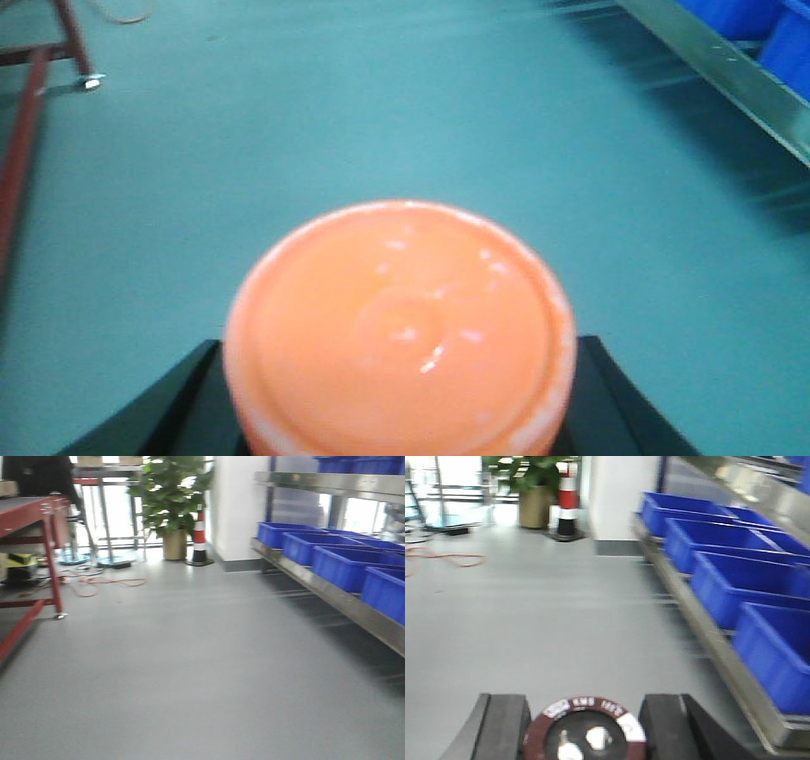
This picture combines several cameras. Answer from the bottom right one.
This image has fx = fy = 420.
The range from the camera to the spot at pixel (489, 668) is 181.9 cm.
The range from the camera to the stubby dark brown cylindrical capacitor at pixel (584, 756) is 9.5 cm.
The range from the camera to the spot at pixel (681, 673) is 189.8 cm.
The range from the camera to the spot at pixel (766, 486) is 119.4 cm.
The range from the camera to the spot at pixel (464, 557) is 290.9 cm.
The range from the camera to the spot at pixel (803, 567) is 156.9 cm.
